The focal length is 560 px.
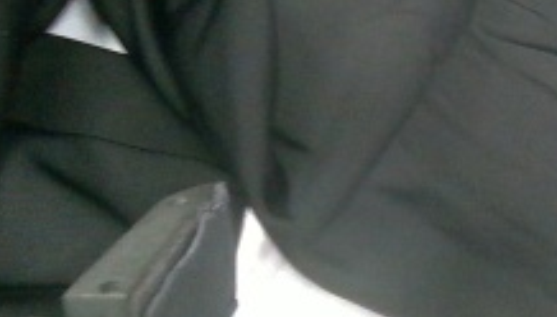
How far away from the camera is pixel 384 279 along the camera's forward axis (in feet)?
0.39

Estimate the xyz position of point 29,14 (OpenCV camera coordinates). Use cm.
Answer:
(-5.0, -3.0, 12.5)

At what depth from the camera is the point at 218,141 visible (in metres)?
0.12

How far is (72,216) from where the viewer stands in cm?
11.2

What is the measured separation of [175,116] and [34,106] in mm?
28

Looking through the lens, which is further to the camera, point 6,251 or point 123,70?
point 123,70

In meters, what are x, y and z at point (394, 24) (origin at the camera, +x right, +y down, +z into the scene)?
(0.031, -0.036, 0.146)

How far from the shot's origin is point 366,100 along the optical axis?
12.6 centimetres

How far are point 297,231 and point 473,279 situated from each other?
4.3cm

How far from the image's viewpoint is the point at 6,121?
0.12m

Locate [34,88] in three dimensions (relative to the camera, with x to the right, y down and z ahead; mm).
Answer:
(-50, -14, 126)

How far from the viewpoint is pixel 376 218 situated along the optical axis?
0.12 m

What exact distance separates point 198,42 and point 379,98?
0.143 ft

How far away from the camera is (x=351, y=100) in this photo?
4.96 inches

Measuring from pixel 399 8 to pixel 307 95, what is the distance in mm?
45

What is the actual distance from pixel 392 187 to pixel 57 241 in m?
0.07

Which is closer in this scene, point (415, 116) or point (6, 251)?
point (6, 251)

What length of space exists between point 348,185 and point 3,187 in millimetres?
65

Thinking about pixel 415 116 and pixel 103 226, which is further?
pixel 415 116

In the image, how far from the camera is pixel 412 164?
12.2cm

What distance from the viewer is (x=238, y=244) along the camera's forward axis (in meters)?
0.11
